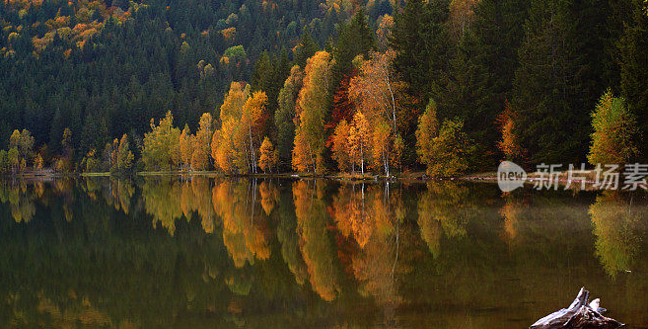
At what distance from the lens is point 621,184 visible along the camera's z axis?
41429 millimetres

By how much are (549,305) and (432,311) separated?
194 centimetres

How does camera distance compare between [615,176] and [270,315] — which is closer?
[270,315]

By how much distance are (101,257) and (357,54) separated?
64.4 meters

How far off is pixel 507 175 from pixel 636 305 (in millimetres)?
44813

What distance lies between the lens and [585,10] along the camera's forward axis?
53140mm

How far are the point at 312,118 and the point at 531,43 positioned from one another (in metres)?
28.9

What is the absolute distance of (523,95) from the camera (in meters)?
53.8

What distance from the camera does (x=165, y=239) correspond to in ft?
68.2

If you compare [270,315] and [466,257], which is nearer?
[270,315]

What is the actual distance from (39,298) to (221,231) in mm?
10320

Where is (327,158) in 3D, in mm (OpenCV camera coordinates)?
(454, -674, 75963)

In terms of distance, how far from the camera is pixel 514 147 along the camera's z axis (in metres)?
54.7

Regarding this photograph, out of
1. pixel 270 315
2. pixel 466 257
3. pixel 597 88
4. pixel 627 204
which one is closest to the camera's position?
pixel 270 315

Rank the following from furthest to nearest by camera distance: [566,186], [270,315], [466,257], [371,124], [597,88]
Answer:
[371,124] → [597,88] → [566,186] → [466,257] → [270,315]

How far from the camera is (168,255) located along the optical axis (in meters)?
17.5

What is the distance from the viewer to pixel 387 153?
63237 mm

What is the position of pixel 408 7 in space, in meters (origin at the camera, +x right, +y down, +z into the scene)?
(8.58, -15.86, 67.31)

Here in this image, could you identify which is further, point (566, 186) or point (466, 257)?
point (566, 186)

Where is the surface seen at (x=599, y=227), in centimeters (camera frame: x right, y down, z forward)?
(842, 193, 2025)

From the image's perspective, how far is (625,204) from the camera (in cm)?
2830

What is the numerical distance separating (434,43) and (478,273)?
53612mm

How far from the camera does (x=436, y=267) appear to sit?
14621 mm
